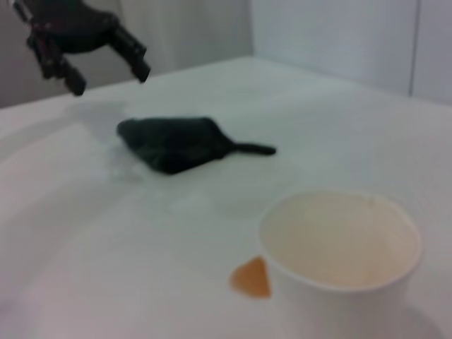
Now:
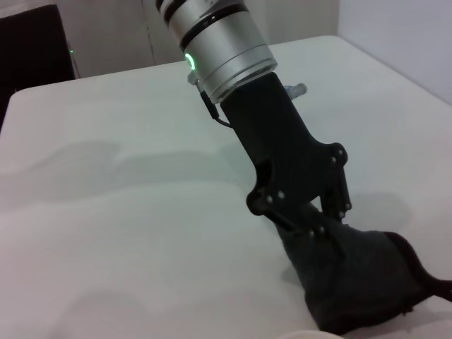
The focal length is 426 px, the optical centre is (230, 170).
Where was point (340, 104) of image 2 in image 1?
[271, 96]
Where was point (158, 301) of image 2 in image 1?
[126, 261]
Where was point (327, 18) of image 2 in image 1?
[239, 55]
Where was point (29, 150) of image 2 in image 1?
out of view
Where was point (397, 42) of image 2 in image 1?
[311, 43]
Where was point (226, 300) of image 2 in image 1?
[201, 247]
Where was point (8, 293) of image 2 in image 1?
out of view
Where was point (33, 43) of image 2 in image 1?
out of view
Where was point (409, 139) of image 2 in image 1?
[341, 110]
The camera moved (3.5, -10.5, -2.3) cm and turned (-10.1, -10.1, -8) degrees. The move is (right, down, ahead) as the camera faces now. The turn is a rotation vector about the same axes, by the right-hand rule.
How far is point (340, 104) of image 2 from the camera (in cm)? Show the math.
In image 1: (271, 96)
Lens distortion: small
Without the rotation = (271, 96) rotated by (10.1, 10.1, 8) degrees = (369, 24)
Disparity in y = 24 - 104 = -80 px
Pixels from centre = 24 - 170 = -146 px
Depth = (focal length * move down - pixels from centre * move ahead) / disparity = (426 * (-10.5) - (-146) * (-2.3)) / (-80) = (-4473 - 335.8) / (-80) = -4808.8 / (-80) = 60.1 cm
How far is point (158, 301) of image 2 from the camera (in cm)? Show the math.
In image 1: (126, 261)
Lens distortion: small
Without the rotation = (126, 261) rotated by (10.1, 10.1, 8) degrees = (198, 174)
Disparity in y = 174 - 301 = -127 px
Pixels from centre = 174 - 170 = 4 px
Depth = (focal length * move down - pixels from centre * move ahead) / disparity = (426 * (-10.5) - 4 * (-2.3)) / (-127) = (-4473 - (-9.2)) / (-127) = -4463.8 / (-127) = 35.1 cm
